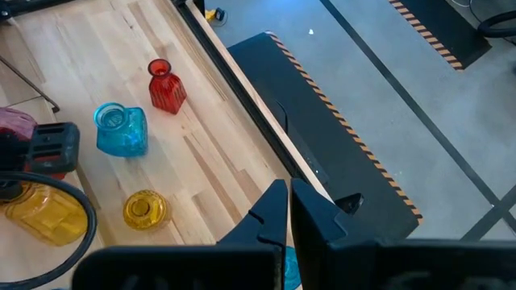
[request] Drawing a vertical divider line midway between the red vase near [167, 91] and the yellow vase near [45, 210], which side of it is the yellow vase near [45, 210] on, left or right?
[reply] left
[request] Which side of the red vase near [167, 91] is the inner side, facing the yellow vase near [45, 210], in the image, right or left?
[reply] left
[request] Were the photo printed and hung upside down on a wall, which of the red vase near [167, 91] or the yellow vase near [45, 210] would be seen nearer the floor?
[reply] the red vase
